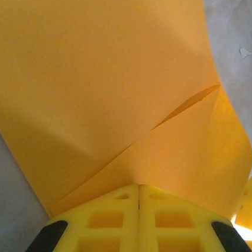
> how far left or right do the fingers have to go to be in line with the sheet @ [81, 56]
Left 1.8 cm.
